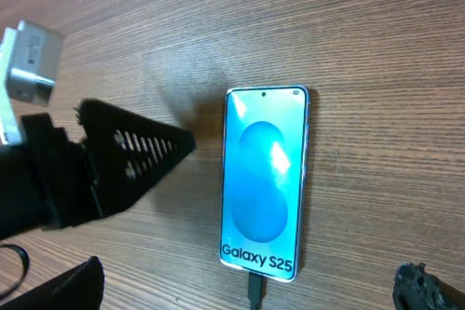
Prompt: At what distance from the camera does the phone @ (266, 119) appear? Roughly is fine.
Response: approximately 9 inches

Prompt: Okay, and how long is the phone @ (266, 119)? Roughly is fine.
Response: approximately 6 inches

